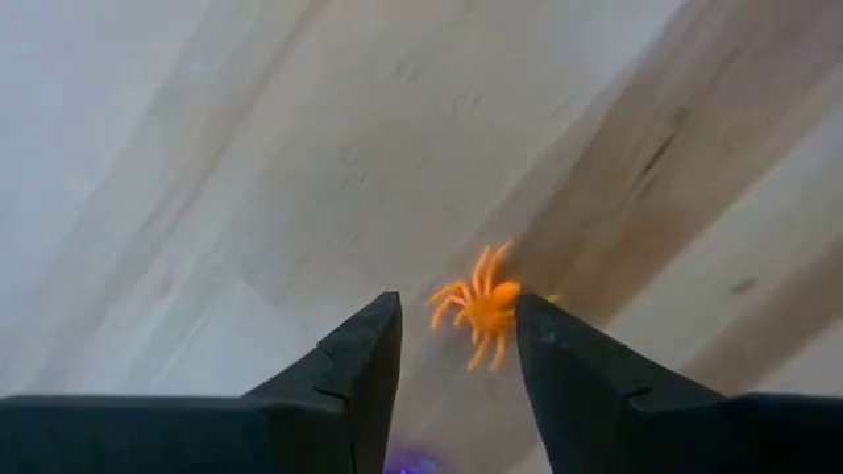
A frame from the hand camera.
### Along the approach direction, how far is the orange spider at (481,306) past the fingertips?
Around 0.7 centimetres

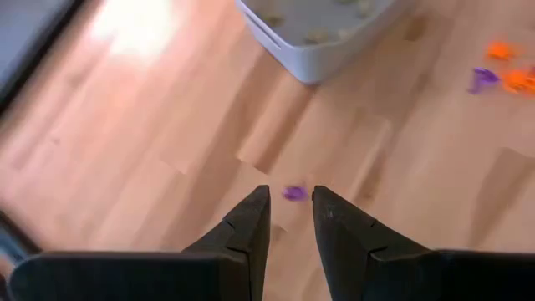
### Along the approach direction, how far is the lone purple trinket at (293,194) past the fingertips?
Around 15.5 centimetres

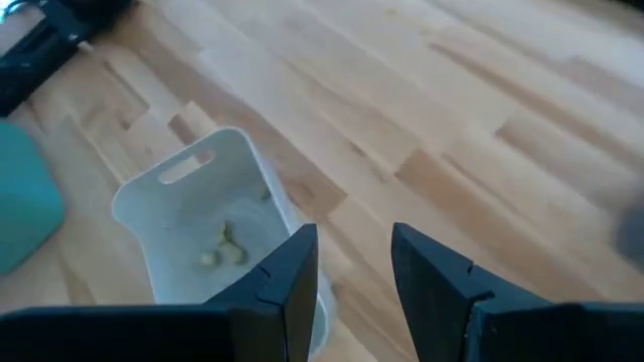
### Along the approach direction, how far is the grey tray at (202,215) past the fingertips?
Around 21.8 centimetres

